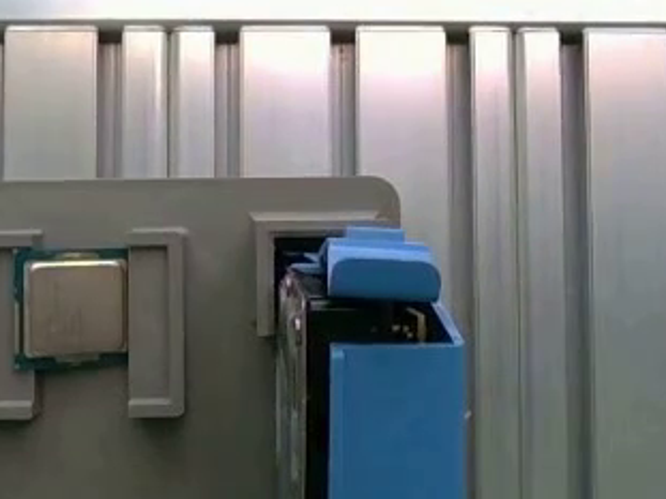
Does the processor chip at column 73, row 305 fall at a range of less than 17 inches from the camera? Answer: yep
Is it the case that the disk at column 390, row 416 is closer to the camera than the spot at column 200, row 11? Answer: yep
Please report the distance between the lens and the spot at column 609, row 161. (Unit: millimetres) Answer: 293 millimetres
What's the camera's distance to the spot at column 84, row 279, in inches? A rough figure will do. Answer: 10 inches
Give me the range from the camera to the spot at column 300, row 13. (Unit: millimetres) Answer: 283 millimetres
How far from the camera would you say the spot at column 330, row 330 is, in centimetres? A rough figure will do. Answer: 12 centimetres
